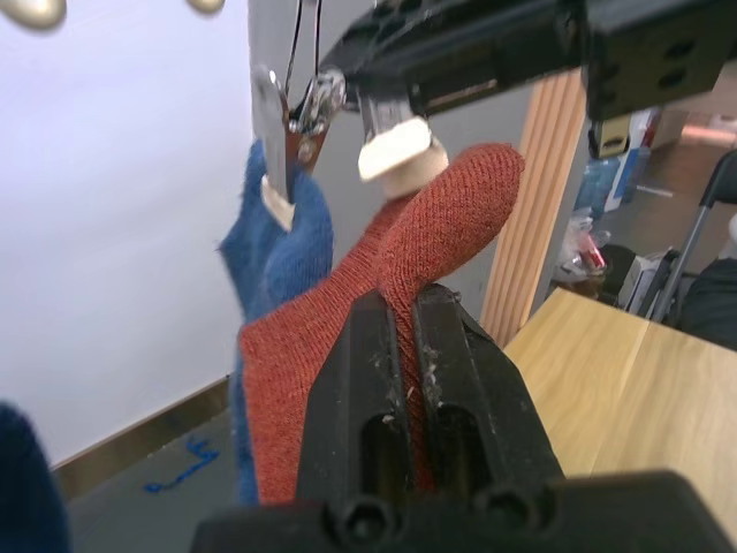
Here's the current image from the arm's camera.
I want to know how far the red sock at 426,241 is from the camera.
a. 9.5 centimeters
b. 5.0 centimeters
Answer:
a.
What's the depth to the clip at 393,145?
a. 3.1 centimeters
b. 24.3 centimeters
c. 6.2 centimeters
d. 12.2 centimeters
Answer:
d.
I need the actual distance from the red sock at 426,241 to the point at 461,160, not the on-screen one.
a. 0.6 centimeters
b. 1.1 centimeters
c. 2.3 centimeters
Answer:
c.
